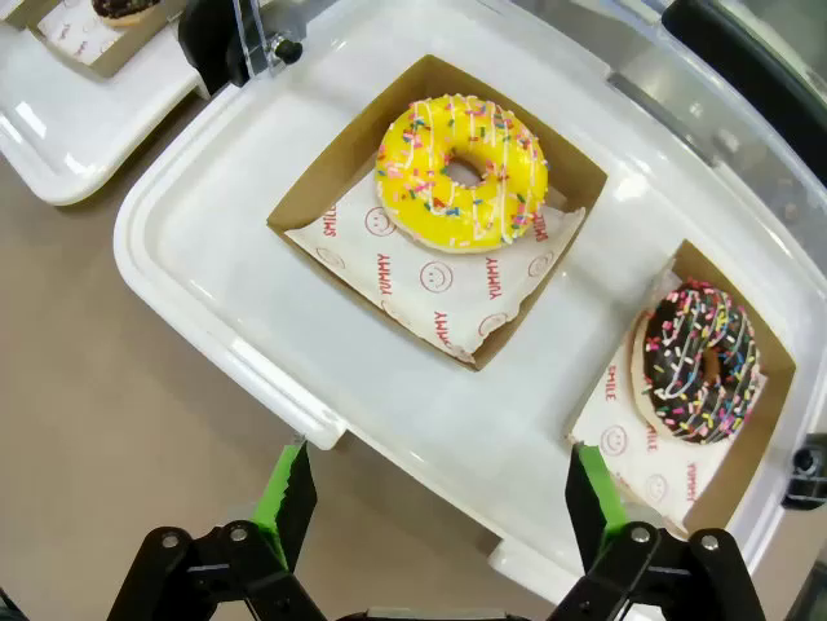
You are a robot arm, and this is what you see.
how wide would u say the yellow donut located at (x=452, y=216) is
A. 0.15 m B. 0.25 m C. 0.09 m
C.
